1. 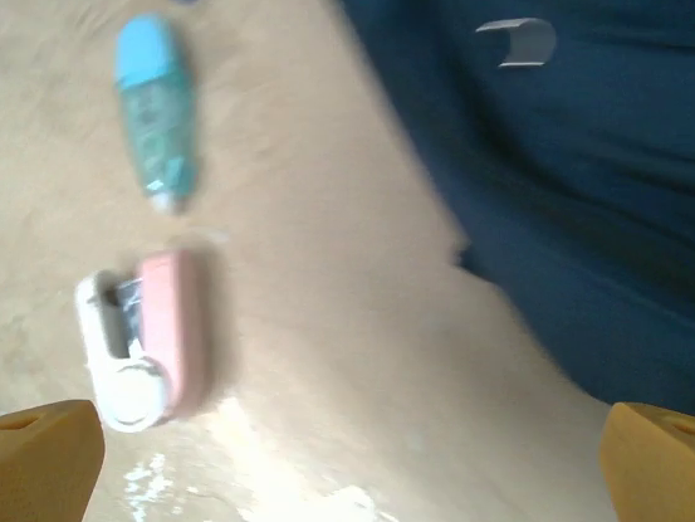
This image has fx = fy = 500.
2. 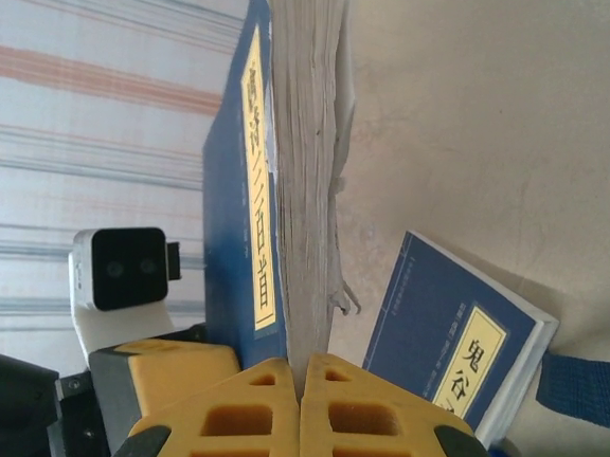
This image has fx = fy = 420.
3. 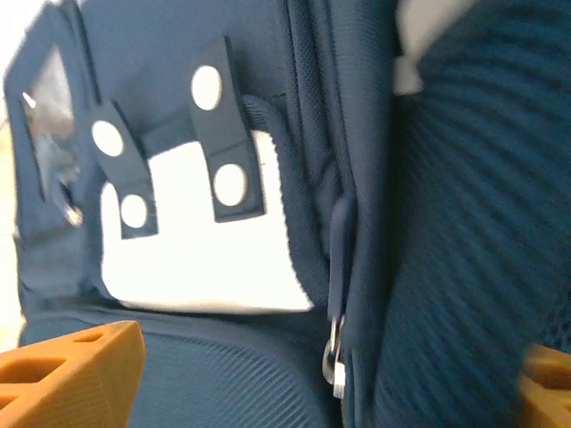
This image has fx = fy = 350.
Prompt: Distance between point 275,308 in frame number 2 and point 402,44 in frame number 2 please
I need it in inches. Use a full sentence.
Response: Point 275,308 in frame number 2 and point 402,44 in frame number 2 sit about 12.9 in from each other.

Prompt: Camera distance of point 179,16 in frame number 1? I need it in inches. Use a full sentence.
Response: Point 179,16 in frame number 1 is at a depth of 9.2 in.

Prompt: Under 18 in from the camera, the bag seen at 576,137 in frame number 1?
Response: yep

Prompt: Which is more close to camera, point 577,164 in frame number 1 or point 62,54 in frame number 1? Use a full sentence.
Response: Measured from the camera, the closer of point 577,164 in frame number 1 and point 62,54 in frame number 1 is point 577,164 in frame number 1.

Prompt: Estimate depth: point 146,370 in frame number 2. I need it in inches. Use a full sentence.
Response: Judging by eye, point 146,370 in frame number 2 is 5.9 in from the camera.

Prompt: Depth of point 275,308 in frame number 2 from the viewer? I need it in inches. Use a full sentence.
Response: The camera is separated from point 275,308 in frame number 2 by 4.0 in.

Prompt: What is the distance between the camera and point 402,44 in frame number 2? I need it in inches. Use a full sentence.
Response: Point 402,44 in frame number 2 appears at a camera distance of 14.2 in.

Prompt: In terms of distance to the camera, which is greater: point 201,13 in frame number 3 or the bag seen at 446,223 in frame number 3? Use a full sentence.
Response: Out of point 201,13 in frame number 3 and the bag seen at 446,223 in frame number 3, the one further from the camera is point 201,13 in frame number 3.

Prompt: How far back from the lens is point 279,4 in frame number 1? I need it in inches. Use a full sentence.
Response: The camera sees point 279,4 in frame number 1 at a depth of 8.8 in.

